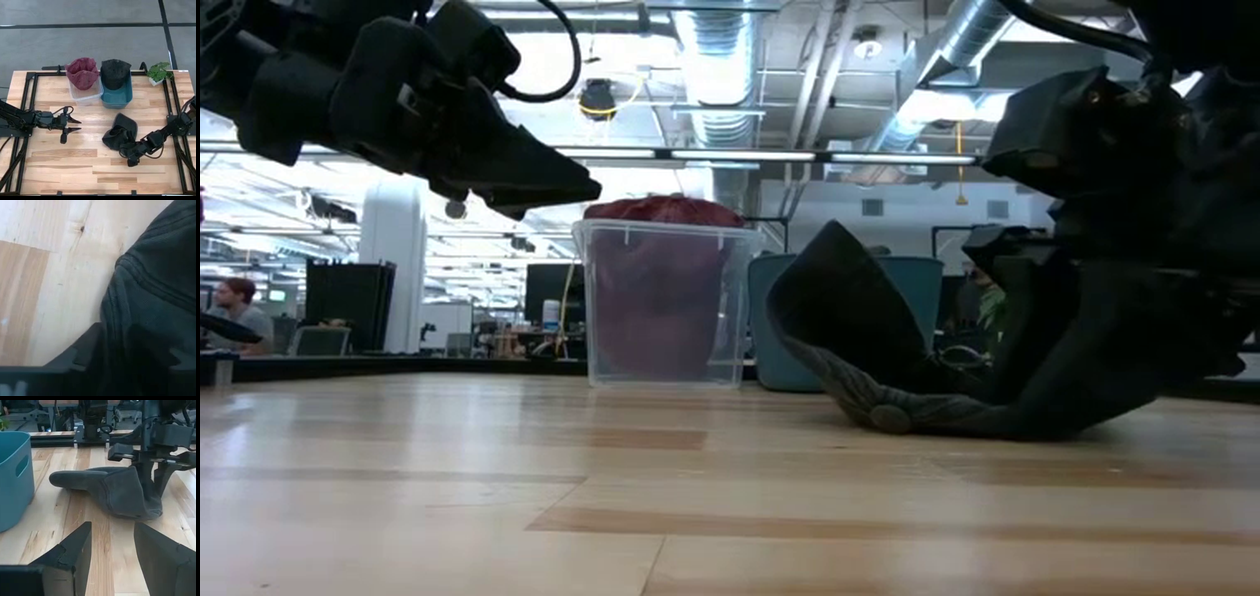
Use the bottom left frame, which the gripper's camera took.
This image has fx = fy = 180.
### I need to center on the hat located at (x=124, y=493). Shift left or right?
right

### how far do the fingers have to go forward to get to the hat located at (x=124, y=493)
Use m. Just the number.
0.156

